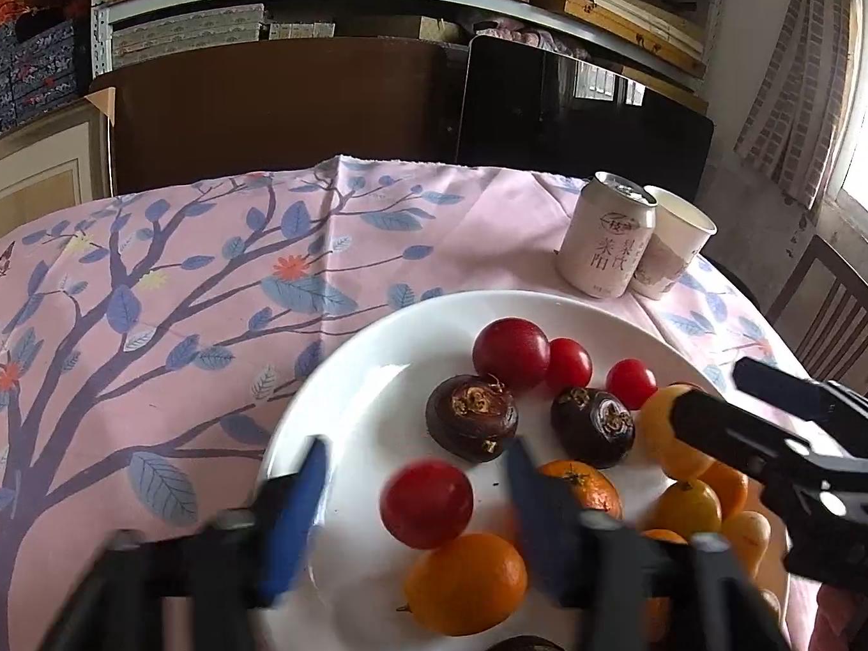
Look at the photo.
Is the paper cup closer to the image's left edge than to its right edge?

no

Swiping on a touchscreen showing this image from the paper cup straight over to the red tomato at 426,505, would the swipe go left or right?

left

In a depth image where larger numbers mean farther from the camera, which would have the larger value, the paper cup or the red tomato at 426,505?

the paper cup

